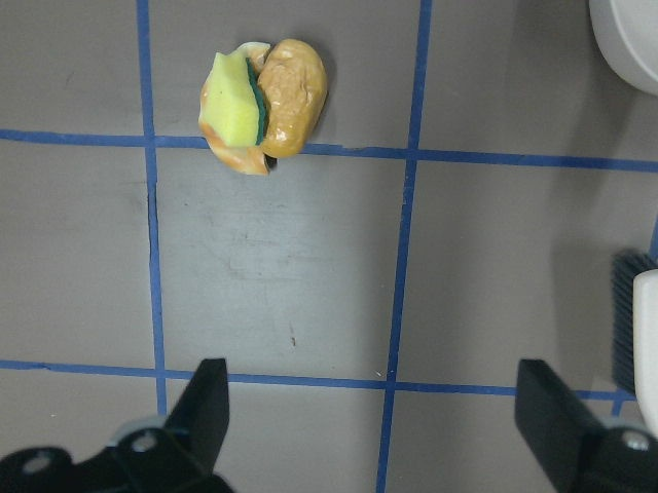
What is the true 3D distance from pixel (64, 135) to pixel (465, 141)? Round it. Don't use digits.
Thirty-six centimetres.

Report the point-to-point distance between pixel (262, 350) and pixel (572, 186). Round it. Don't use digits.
Thirty-three centimetres.

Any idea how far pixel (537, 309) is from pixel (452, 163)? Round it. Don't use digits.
Seventeen centimetres.

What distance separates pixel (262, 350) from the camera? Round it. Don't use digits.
Forty-seven centimetres.

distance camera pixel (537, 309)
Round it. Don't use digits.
Forty-six centimetres.

